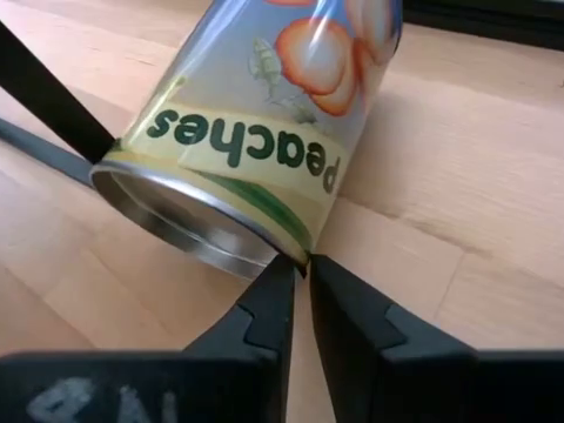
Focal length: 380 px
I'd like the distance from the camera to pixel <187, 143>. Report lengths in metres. approximately 0.090 metres
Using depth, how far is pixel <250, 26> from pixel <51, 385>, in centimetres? approximately 9.4 centimetres
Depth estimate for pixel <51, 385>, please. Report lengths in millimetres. approximately 33 millimetres
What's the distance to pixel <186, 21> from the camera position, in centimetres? approximately 22.5 centimetres
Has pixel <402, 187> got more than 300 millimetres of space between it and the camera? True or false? false
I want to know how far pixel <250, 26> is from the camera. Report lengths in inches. approximately 3.9 inches
